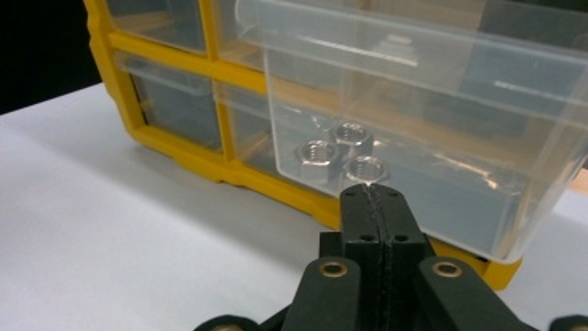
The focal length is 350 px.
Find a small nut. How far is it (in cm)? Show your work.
Pixel: (318, 154)
Edges: (317, 141), (317, 183)
Apparent size = 183 − 141 = 42 px
Actual size ≈ 1.9 cm
Distance from the camera = focal length × actual size / apparent size = 350 × 1.9 / 42 = 15.8 cm
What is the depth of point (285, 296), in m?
0.25
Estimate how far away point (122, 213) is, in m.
0.30
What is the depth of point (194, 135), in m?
0.34
